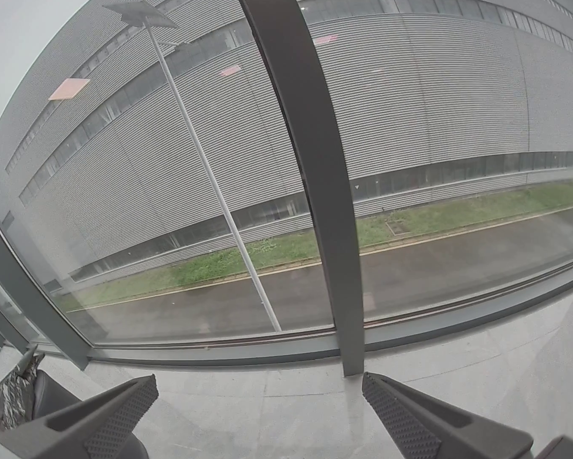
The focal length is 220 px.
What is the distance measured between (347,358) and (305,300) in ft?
0.662

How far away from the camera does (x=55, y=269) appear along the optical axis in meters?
0.620

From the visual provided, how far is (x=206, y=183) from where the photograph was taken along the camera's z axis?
0.492 meters

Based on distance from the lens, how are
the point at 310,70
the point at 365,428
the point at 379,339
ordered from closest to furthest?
the point at 310,70, the point at 365,428, the point at 379,339

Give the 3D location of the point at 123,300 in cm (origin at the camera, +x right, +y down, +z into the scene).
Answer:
(-62.8, 25.6, 66.4)

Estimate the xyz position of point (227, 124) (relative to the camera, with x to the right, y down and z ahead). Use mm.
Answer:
(-121, -228, 443)

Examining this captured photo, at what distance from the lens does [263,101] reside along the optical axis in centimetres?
42.5

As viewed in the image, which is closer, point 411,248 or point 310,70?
point 310,70

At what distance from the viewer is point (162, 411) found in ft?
1.756

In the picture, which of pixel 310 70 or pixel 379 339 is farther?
pixel 379 339

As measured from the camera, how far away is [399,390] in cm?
6.6

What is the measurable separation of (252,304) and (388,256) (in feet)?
1.374

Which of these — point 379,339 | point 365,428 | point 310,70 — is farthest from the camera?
point 379,339

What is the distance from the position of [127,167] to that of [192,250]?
284mm

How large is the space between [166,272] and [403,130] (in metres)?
0.729

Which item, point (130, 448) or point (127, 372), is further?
point (127, 372)

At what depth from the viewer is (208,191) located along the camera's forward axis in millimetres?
501

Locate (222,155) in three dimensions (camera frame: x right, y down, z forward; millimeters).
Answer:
(-138, -168, 469)

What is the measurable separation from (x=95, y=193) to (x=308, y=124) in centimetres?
60.8

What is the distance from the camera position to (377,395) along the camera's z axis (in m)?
0.075

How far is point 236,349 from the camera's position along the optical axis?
695mm

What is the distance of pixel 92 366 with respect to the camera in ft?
2.480

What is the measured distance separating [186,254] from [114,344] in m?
0.832
